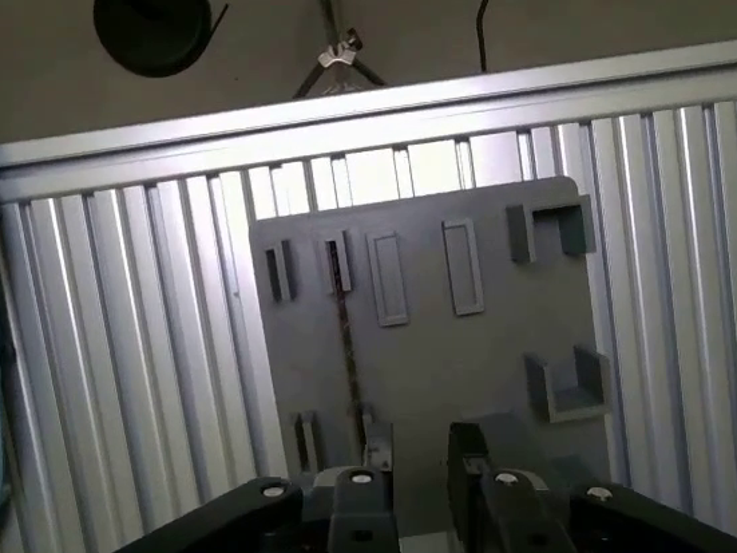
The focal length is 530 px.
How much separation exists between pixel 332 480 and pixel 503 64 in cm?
114.4

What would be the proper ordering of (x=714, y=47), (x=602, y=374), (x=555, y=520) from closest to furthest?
(x=555, y=520) → (x=602, y=374) → (x=714, y=47)

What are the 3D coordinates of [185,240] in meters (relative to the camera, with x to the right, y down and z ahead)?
(-0.115, -0.023, 0.334)

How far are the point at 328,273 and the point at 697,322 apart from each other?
9.57 inches

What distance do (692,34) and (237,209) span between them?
1.197 metres

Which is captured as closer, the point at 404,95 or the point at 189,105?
the point at 404,95

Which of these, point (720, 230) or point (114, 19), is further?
point (114, 19)

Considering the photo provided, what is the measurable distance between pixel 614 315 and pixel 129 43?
3.641 ft

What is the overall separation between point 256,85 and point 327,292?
918mm

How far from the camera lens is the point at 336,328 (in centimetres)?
33.0

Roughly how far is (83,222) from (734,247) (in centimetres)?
41.6

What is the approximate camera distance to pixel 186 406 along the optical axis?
0.342m

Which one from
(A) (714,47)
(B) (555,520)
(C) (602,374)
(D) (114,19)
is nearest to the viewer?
(B) (555,520)

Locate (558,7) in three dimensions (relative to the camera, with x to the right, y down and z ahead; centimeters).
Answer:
(40.0, -56.7, 110.0)

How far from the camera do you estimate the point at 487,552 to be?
100mm

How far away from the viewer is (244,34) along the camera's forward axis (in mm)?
1107

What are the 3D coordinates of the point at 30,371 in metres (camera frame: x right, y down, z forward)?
(-0.216, 0.061, 0.338)

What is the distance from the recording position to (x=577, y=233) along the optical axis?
0.990 feet

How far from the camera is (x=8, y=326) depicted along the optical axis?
1.102 feet

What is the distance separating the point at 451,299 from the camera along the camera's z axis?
0.329 m

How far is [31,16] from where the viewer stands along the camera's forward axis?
1.108 meters

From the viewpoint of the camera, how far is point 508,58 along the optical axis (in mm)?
1107

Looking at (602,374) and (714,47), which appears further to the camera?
(714,47)
